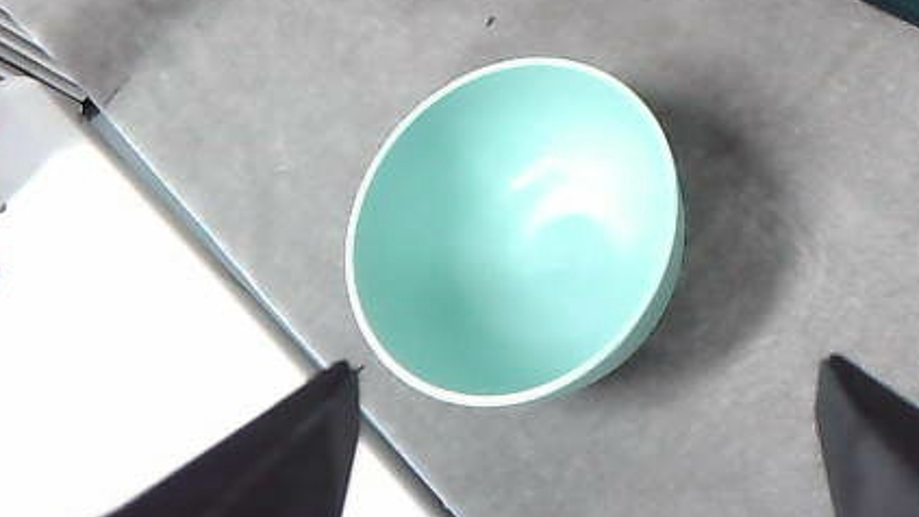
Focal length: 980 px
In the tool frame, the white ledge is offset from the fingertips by 186 millimetres left, 187 millimetres down and 233 millimetres forward.
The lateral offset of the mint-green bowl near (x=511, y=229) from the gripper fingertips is 29 millimetres left.
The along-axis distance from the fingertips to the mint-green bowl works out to 237 millimetres.
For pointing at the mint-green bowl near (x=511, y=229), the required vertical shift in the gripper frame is down.
